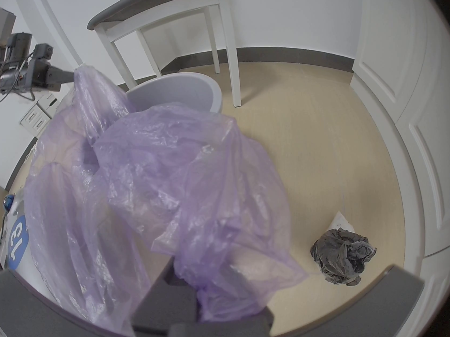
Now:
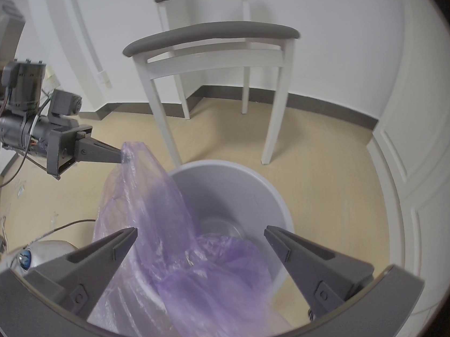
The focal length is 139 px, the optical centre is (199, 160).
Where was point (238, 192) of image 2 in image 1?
[188, 103]
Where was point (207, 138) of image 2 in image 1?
hidden
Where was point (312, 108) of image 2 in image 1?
[287, 59]
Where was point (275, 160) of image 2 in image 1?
[247, 102]
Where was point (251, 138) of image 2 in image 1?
[224, 89]
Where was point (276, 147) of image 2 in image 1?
[250, 92]
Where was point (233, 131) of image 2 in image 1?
hidden
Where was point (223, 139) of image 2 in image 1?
hidden
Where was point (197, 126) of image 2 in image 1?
hidden
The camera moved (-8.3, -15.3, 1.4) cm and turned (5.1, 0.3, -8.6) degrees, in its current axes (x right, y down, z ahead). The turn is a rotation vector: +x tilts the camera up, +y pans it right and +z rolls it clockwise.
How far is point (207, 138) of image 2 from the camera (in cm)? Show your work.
In image 1: hidden, so can't triangulate
Depth by eye ~ 65.3 cm
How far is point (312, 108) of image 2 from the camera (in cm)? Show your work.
In image 1: (287, 59)
Lens distortion: too large to triangulate
Depth by eye ~ 67.5 cm
